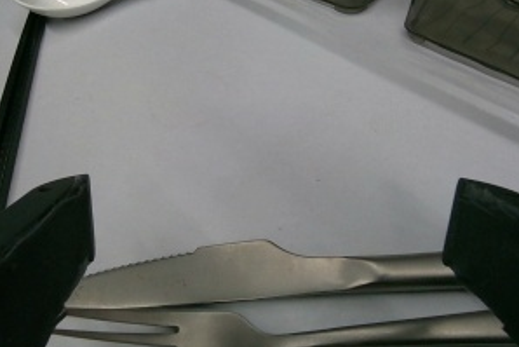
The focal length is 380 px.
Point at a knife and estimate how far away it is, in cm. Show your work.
Pixel: (239, 271)
Edge pixels: (261, 242), (264, 298)
Size in the image = √((264 - 261)² + (298 - 242)²) = 56 px
Physical size ≈ 1.9 cm
Depth = focal length · physical size / size in the image = 380 · 1.9 / 56 = 12.9 cm
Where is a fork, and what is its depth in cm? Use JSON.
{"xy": [213, 340], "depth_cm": 11.5}
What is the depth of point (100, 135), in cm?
17.7
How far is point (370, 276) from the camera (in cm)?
12.0
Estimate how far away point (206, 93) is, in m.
0.185
